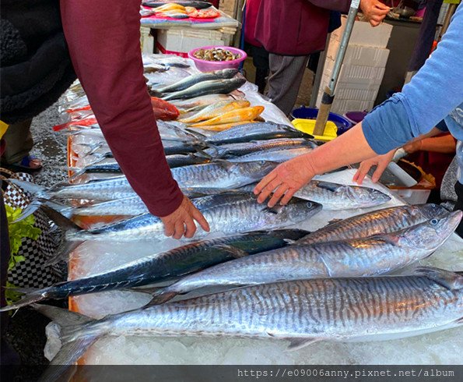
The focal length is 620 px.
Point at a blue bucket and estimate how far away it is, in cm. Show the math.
Position in the image: (331, 118)
Endpoints: (293, 110), (352, 125)
Span in the image = √((352 - 293)² + (125 - 110)²) = 61 px
Real span ≈ 43.5 cm
Distance = focal length × real span / span in the image = 620 × 43.5 / 61 = 442.1 cm
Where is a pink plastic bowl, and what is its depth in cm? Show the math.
Position in the image: (218, 63)
Endpoints: (190, 58), (247, 56)
Span in the image = √((247 - 190)² + (58 - 56)²) = 57 px
Real span ≈ 38.5 cm
Distance = focal length × real span / span in the image = 620 × 38.5 / 57 = 418.8 cm
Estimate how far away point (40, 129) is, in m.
5.08
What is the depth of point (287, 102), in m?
4.75
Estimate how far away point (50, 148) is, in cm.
480.1
